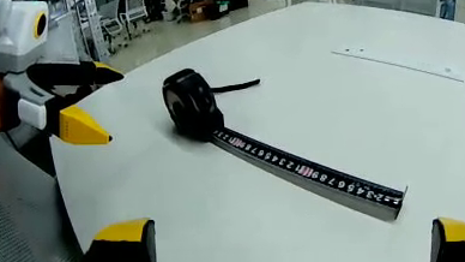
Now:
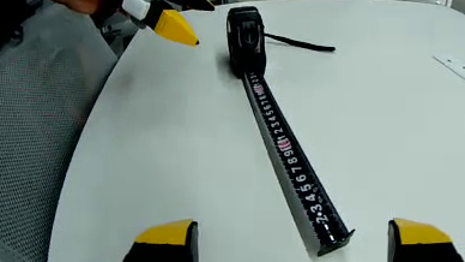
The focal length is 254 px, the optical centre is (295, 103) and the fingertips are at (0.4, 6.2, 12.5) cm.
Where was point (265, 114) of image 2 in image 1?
[266, 159]
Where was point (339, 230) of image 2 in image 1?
[395, 194]
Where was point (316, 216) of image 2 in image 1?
[375, 198]
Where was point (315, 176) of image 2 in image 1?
[350, 176]
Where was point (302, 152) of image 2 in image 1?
[325, 167]
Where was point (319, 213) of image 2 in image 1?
[374, 195]
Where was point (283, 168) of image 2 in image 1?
[322, 187]
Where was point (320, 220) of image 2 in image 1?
[380, 198]
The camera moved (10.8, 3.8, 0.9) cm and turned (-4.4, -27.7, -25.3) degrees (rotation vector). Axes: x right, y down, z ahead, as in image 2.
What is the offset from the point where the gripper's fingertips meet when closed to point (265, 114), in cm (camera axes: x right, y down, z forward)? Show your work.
In image 1: (266, 159)
Lens distortion: small
Corrected for the turn = (266, 159) rotated by (4.4, 27.7, 25.3) degrees = (370, 150)
Shift in x = 370 - 265 = 105 px
Pixels from centre = 370 - 295 = 75 px
Depth = (focal length · move right - pixels from centre · move ahead) / shift = (254 · 10.8 - 75 · 0.9) / 105 = (2743.2 - 67.5) / 105 = 2675.7 / 105 = 25.5 cm
Right of the camera = (x - centre x) · depth / focal length = (265 - 295) · 25.5 / 254 = -3.0 cm
Down from the camera = (y - centre y) · depth / focal length = (114 - 103) · 25.5 / 254 = 1.1 cm
From the fingertips = (right, down, depth) - fingertips = (-3.0, 1.1, 25.5) - (0.4, 6.2, 12.5) = (-3.4, -5.1, 13.0) cm
If I closed now, would that point be between the fingertips? no
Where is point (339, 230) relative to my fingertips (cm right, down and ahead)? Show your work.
In image 1: (395, 194)
Lens distortion: large, but it has little effect on this depth
Corrected for the turn = (395, 194) rotated by (4.4, 27.7, 25.3) degrees = (503, 274)
Shift in x = 503 - 339 = 164 px
Pixels from centre = 503 - 295 = 208 px
Depth = (focal length · move right - pixels from centre · move ahead) / shift = (254 · 10.8 - 208 · 0.9) / 164 = (2743.2 - 187.2) / 164 = 2556 / 164 = 15.6 cm
Right of the camera ≈ 3.0 cm
Down from the camera ≈ 8.7 cm
From the fingertips = (right, down, depth) - fingertips = (3.0, 8.7, 15.6) - (0.4, 6.2, 12.5) = (2.6, 2.5, 3.1) cm
If I closed now, would that point be between the fingertips? no
